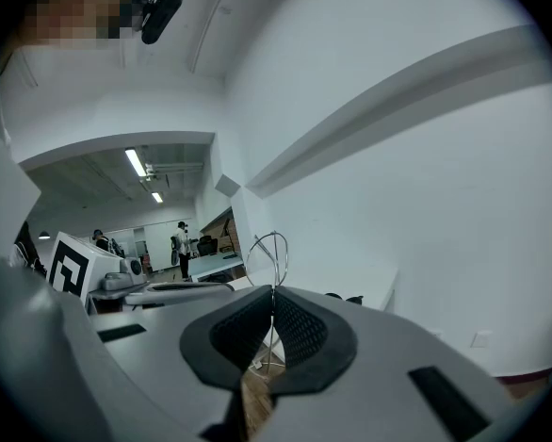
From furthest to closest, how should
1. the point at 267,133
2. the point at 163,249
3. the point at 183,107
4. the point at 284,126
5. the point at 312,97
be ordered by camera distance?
the point at 163,249
the point at 183,107
the point at 267,133
the point at 284,126
the point at 312,97

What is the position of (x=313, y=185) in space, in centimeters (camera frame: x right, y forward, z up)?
(23.0, 84.7, 22.1)

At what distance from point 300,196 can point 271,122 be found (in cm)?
53.7

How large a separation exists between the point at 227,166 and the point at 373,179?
1159 mm

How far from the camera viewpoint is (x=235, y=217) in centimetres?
154.9

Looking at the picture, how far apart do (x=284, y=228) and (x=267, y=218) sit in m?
0.260

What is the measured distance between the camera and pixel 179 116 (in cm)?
106.0

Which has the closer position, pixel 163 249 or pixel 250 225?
pixel 250 225

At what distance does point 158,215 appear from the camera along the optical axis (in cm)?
504.4

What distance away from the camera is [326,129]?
0.614m

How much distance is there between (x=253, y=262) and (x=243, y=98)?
5.097 feet

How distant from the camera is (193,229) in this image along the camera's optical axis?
19.236 ft

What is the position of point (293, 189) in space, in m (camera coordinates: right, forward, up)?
(0.124, 0.996, 0.222)

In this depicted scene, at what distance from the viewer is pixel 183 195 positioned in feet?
18.584

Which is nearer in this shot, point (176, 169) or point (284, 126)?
point (284, 126)

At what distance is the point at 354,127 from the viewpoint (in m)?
0.561

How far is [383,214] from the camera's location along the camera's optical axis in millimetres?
547

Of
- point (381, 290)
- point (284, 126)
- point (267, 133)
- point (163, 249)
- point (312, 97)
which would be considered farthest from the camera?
point (163, 249)

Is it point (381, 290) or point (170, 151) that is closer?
point (381, 290)

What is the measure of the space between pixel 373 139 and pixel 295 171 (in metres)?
0.535

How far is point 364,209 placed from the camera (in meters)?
0.621

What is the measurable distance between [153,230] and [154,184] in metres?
2.669

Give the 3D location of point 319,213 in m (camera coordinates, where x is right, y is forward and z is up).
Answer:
(0.268, 0.846, 0.046)
